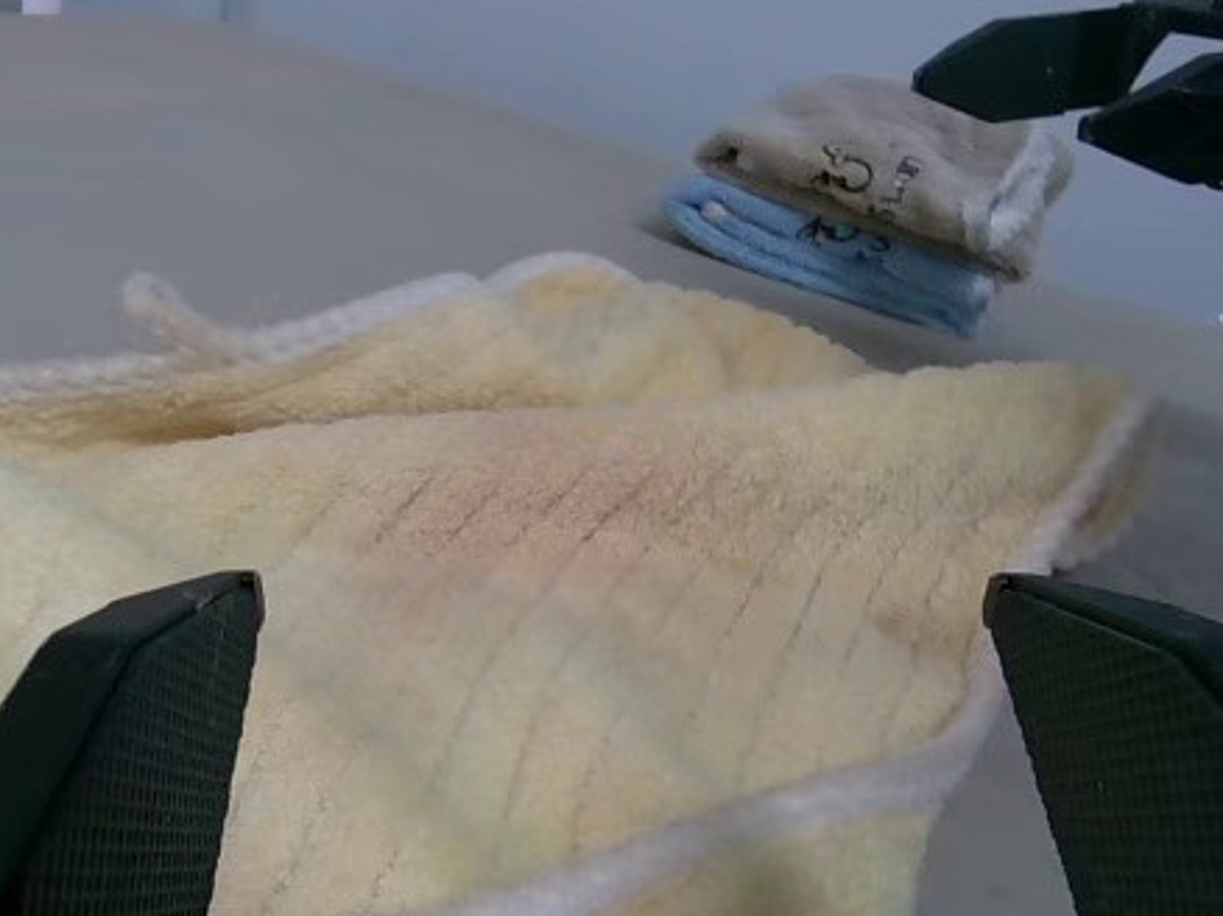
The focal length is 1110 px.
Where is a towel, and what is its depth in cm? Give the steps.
Pixel: (858, 149)
Opposite edges: (758, 112), (1044, 209)
Size in the image = √((1044 − 758)² + (209 − 112)²) = 302 px
True size ≈ 13.1 cm
Depth = focal length × true size ÷ size in the image = 1110 × 13.1 ÷ 302 = 48.1 cm
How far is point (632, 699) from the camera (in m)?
0.191
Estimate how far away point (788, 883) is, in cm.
14.5
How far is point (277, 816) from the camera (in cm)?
15.0
